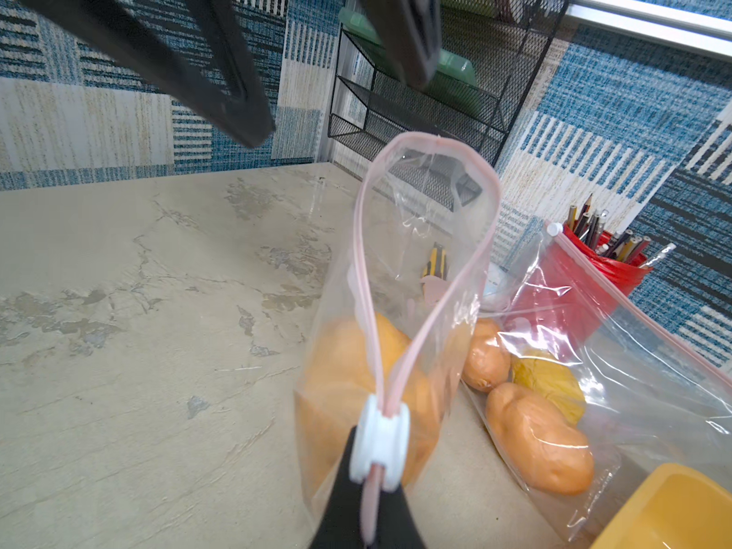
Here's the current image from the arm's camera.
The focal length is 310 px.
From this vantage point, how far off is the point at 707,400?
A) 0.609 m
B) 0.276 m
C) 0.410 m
B)
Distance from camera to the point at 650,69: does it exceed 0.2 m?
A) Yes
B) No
A)
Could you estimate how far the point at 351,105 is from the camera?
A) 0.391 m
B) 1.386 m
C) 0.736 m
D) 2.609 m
C)
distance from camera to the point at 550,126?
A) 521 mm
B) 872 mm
A)
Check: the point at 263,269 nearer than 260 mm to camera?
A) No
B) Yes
A)
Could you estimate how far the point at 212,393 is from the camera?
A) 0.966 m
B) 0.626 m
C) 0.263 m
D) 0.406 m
C)
